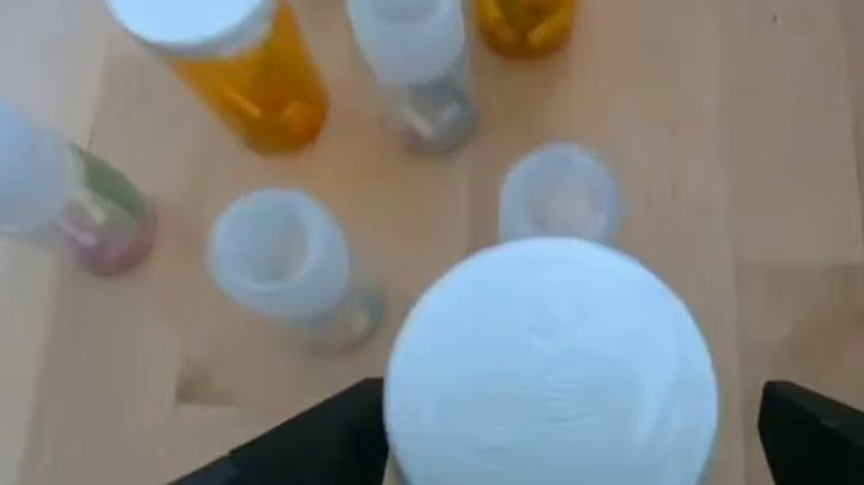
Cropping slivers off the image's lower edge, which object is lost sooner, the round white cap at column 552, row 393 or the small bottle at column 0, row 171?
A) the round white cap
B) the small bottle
A) the round white cap

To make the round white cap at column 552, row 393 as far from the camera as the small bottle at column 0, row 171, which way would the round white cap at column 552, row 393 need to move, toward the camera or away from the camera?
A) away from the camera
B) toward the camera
A) away from the camera

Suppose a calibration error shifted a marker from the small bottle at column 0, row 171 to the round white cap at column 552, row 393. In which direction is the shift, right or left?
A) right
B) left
A) right

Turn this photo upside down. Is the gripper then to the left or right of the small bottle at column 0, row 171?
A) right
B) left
B) left

